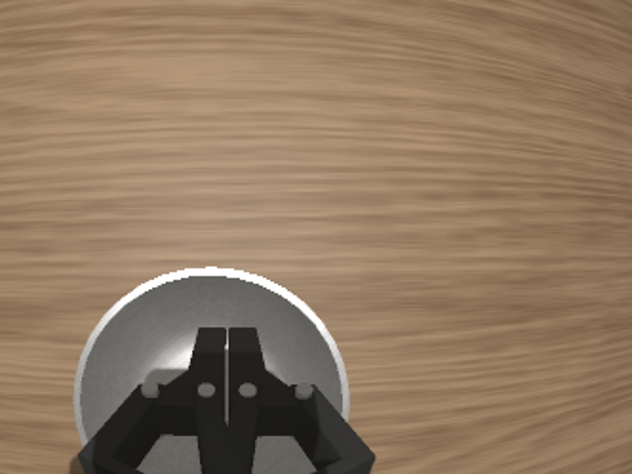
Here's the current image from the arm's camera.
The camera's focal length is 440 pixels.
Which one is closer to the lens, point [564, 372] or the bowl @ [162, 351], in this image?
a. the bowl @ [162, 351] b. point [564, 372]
a. the bowl @ [162, 351]

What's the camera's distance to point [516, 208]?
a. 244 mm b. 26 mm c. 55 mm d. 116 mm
a. 244 mm

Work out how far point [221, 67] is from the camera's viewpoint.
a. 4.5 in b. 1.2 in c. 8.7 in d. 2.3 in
c. 8.7 in

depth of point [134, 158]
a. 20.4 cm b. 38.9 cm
a. 20.4 cm

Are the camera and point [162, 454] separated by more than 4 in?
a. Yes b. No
a. Yes

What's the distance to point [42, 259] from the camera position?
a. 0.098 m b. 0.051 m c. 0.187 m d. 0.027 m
c. 0.187 m

